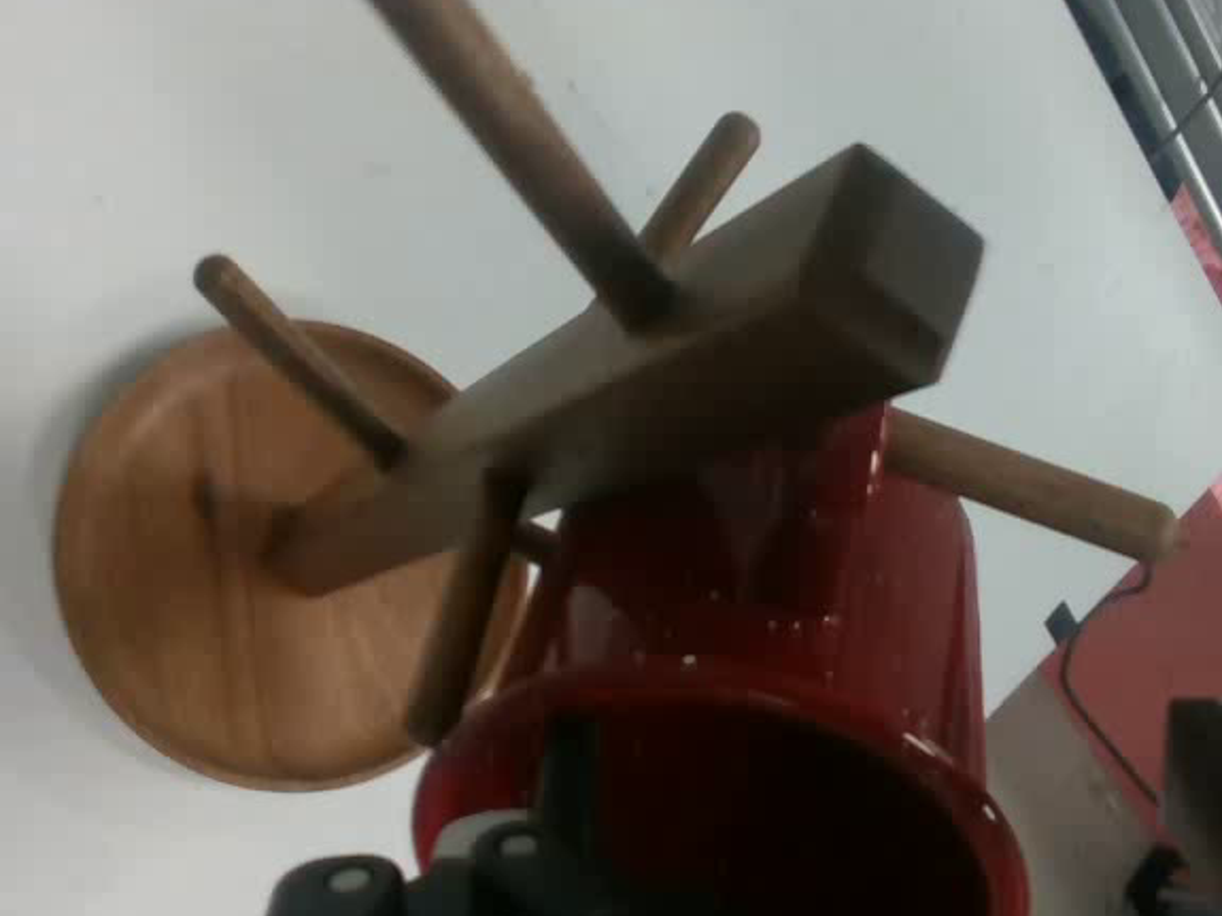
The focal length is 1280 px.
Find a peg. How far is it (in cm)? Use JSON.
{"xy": [1033, 492], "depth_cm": 19.0}
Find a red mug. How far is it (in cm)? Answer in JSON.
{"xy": [827, 589], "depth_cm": 20.4}
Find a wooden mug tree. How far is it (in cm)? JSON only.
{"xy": [702, 358], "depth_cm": 16.7}
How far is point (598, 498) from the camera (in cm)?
23.2
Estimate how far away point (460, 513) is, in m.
0.28
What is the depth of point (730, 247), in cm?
16.8
